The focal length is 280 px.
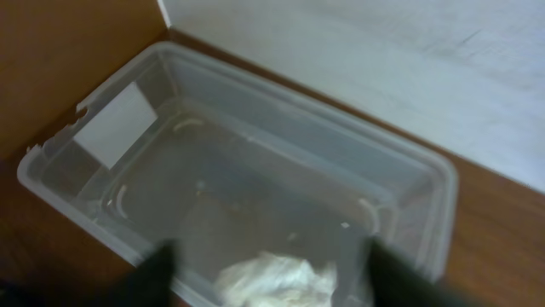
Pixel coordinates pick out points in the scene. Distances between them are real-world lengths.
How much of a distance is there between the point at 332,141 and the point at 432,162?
0.100 metres

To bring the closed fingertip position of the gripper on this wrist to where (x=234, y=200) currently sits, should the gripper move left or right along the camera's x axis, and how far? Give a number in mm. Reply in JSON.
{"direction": "left", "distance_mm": 43}

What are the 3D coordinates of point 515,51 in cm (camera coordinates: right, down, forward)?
(19.8, -8.4, 22.4)

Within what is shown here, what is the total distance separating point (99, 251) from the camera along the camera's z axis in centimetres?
29.1

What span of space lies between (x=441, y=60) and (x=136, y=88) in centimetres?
31.5

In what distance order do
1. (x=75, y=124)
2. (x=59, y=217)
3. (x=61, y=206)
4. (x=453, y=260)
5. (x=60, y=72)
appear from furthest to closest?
(x=60, y=72)
(x=59, y=217)
(x=453, y=260)
(x=75, y=124)
(x=61, y=206)

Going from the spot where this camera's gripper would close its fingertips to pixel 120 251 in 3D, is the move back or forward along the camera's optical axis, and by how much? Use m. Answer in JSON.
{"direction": "forward", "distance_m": 0.102}

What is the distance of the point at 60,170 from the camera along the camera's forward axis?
0.258 m

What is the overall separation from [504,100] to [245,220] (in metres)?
0.282

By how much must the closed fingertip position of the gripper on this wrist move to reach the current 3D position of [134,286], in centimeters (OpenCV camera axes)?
(-3.1, -0.3, -3.2)

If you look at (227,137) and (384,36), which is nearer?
(384,36)

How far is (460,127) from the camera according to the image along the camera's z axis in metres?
0.308

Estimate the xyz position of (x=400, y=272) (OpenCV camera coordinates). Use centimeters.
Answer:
(3.1, 2.9, 6.8)

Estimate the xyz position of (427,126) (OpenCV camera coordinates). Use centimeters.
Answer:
(18.8, -3.3, 33.4)

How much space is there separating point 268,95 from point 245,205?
12.6 centimetres

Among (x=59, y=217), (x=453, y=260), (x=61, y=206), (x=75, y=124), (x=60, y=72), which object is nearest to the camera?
(x=61, y=206)

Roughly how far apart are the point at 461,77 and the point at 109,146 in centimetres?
36.9

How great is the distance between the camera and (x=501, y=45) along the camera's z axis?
22.5 centimetres

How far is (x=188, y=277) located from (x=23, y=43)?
0.325m

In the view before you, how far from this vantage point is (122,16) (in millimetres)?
401

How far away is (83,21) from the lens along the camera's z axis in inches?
14.13

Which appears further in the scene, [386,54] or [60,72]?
[60,72]

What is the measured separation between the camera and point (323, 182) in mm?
326

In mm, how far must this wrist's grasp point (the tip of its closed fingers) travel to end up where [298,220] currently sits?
215

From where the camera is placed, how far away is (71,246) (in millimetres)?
295

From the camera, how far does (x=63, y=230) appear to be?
0.993 feet

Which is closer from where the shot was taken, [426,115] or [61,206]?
[61,206]
